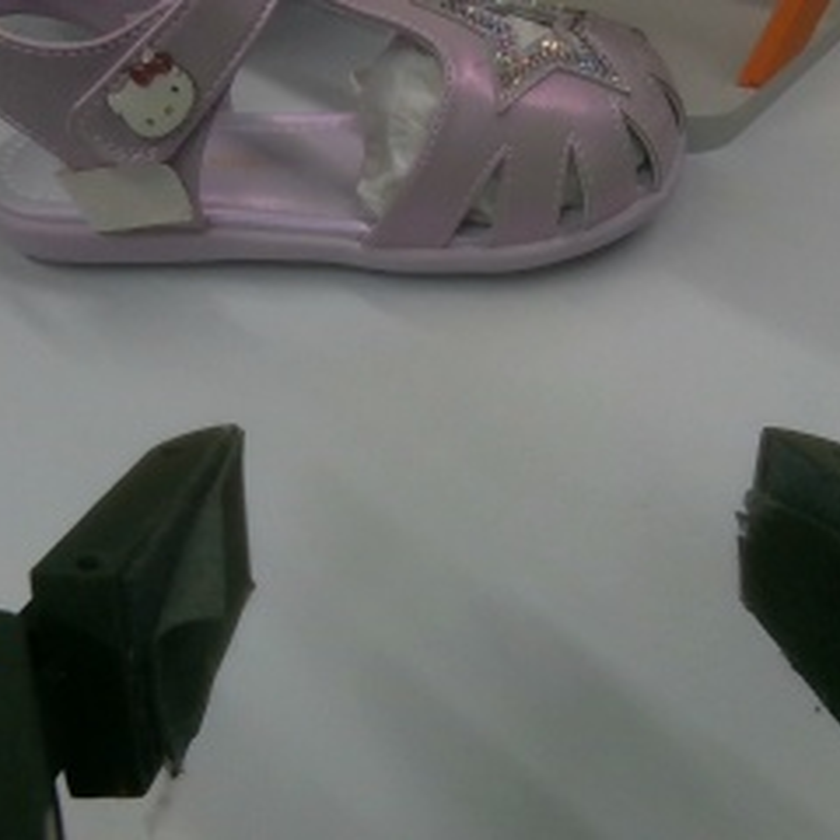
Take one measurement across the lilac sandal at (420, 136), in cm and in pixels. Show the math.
Physical size ≈ 15.0 cm
Opposite edges: (26, 136), (684, 136)
Size in pixels = 684 − 26 = 658 px
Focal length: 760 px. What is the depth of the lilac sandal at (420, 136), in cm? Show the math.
Depth = focal length × physical size / size in pixels = 760 × 15.0 / 658 = 17.3 cm
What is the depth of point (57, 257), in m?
0.182
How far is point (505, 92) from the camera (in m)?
0.166
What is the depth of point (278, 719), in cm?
12.3
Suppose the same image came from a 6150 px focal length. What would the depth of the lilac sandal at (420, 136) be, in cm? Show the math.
Depth = focal length × physical size / size in pixels = 6150 × 15.0 / 658 = 140.2 cm
